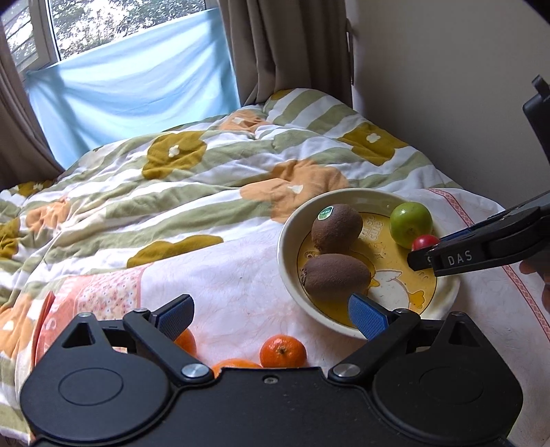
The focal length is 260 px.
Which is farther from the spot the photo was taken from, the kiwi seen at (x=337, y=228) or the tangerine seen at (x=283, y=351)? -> The kiwi
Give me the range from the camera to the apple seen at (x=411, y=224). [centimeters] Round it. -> Approx. 25 cm
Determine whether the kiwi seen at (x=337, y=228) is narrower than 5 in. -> Yes
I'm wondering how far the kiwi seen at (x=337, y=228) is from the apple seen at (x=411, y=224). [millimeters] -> Approx. 84 mm
